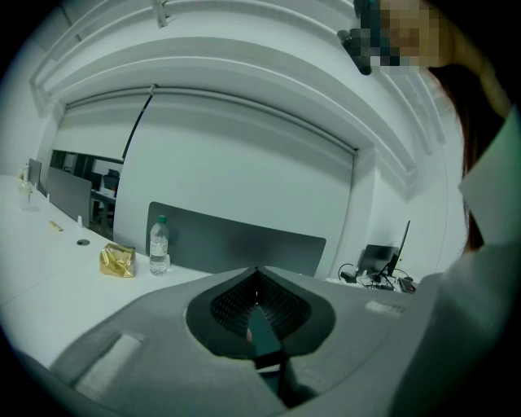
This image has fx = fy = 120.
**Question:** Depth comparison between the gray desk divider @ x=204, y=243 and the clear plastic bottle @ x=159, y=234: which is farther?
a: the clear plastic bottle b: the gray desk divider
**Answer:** b: the gray desk divider

